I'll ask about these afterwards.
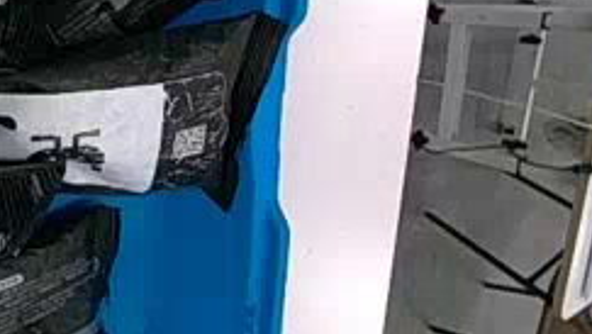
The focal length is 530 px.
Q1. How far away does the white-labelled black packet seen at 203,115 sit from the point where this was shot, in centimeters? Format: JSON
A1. {"answer_cm": 18.4}

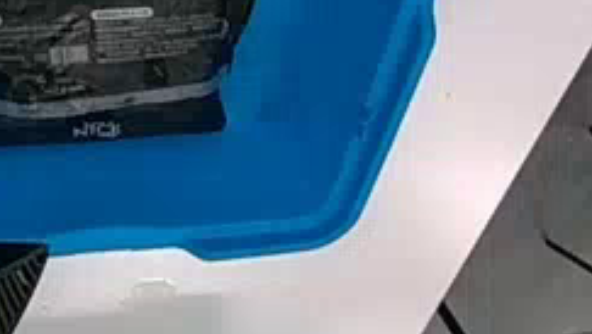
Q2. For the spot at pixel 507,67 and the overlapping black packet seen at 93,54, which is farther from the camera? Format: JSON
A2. {"answer": "spot at pixel 507,67"}

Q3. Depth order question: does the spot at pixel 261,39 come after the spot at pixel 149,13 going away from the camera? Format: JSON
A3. {"answer": true}

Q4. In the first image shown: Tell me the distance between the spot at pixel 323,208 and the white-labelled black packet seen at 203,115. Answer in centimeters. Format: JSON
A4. {"answer_cm": 19.0}

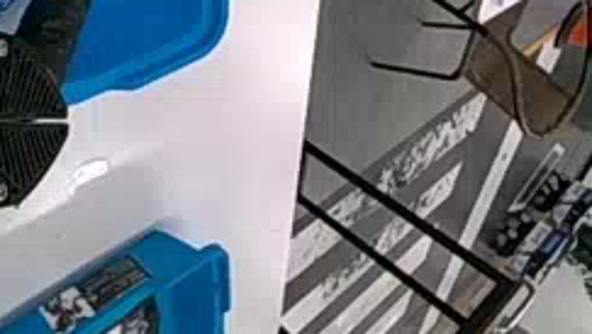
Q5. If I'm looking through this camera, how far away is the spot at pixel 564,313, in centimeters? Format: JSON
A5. {"answer_cm": 907.7}

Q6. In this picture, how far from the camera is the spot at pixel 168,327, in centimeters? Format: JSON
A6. {"answer_cm": 64.0}

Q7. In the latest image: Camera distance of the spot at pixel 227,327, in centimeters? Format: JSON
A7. {"answer_cm": 77.3}

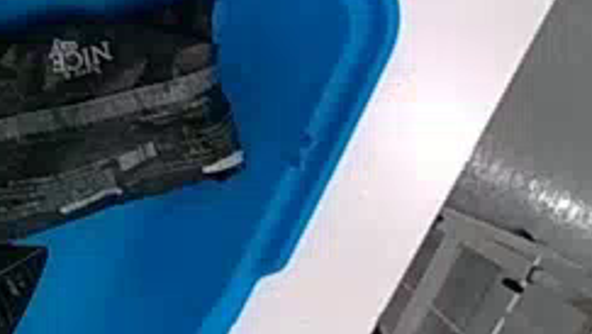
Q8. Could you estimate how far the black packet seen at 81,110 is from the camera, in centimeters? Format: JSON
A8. {"answer_cm": 17.6}

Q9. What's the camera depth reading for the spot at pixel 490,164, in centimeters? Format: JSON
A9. {"answer_cm": 177.7}

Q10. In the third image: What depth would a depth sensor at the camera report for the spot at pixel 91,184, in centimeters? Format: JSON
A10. {"answer_cm": 41.7}

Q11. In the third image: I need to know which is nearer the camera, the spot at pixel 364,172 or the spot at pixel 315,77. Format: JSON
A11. {"answer": "spot at pixel 315,77"}

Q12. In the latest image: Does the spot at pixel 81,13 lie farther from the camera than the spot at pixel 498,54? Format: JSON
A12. {"answer": false}

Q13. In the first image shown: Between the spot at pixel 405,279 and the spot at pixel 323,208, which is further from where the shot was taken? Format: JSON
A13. {"answer": "spot at pixel 405,279"}

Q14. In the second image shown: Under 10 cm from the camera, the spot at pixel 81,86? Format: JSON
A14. {"answer": false}

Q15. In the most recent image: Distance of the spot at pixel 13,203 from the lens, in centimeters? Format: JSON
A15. {"answer_cm": 18.3}

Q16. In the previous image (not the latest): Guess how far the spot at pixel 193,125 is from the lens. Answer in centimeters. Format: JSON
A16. {"answer_cm": 47.4}

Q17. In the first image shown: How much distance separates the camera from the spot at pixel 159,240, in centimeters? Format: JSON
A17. {"answer_cm": 27.5}

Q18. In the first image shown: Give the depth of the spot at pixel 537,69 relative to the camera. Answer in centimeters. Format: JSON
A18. {"answer_cm": 199.9}

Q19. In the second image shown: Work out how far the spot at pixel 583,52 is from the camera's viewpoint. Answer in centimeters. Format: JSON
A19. {"answer_cm": 35.3}

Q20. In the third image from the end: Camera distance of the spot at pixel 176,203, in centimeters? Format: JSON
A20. {"answer_cm": 24.4}

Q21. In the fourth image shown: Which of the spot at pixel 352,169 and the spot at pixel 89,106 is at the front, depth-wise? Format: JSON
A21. {"answer": "spot at pixel 89,106"}

